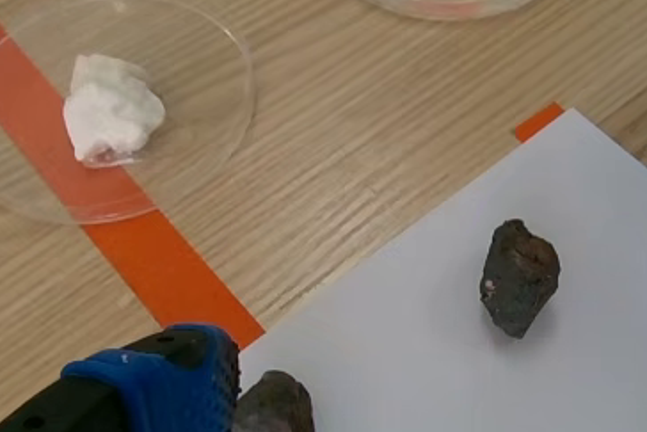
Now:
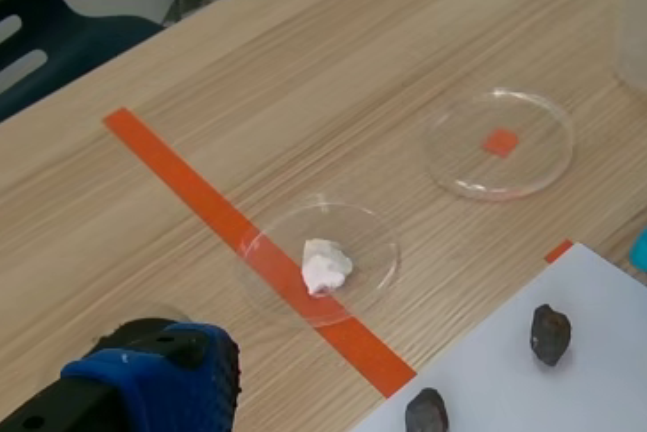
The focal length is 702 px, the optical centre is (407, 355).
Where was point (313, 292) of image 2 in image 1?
[85, 156]
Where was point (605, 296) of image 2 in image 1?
[615, 209]
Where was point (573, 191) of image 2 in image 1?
[567, 18]
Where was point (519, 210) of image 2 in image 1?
[475, 42]
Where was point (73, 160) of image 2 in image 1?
out of view
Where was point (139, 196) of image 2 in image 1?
out of view
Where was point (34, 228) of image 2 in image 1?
out of view
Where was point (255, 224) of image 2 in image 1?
out of view
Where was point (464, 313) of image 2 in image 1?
[363, 221]
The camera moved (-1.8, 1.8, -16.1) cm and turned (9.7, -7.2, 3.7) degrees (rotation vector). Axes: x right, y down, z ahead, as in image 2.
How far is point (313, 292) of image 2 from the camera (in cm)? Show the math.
In image 1: (85, 156)
Lens distortion: small
Corrected for the turn = (85, 156) rotated by (-9.7, 7.2, -3.7) degrees = (187, 303)
Disparity in x = 187 - 313 = -126 px
Pixels from centre = 187 - 407 = -220 px
Depth = (focal length · move right - pixels from centre · move ahead) / disparity = (702 · (-1.8) - (-220) · (-16.1)) / (-126) = (-1263.6 - 3542) / (-126) = -4805.6 / (-126) = 38.1 cm
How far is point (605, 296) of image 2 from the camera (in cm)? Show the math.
In image 1: (615, 209)
Lens distortion: small
Corrected for the turn = (615, 209) rotated by (-9.7, 7.2, -3.7) degrees = (703, 310)
Disparity in x = 703 - 605 = 98 px
Pixels from centre = 703 - 407 = 296 px
Depth = (focal length · move right - pixels from centre · move ahead) / disparity = (702 · (-1.8) - 296 · (-16.1)) / 98 = (-1263.6 - (-4765.6)) / 98 = 3502 / 98 = 35.7 cm
